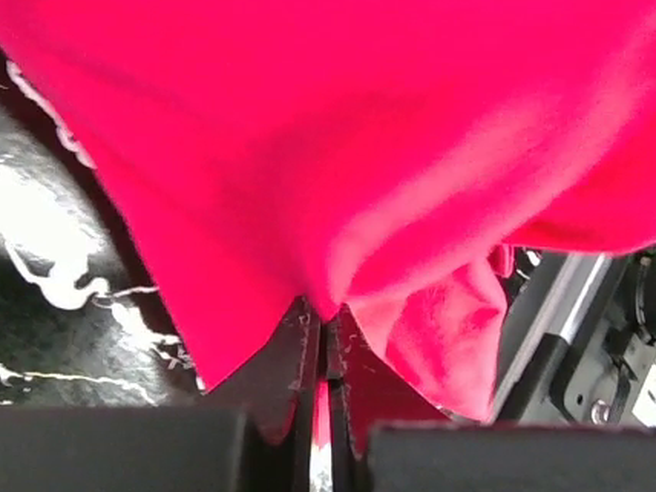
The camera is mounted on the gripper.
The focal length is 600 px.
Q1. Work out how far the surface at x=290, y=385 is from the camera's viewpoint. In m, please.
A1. 0.090 m

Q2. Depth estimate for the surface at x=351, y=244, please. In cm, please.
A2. 14.3 cm

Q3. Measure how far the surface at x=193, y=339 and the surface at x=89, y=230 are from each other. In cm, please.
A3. 4.7 cm

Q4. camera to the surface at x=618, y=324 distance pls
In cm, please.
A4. 34.5 cm

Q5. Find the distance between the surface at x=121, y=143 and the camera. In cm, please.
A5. 16.9 cm

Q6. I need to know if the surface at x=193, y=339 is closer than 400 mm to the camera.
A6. yep

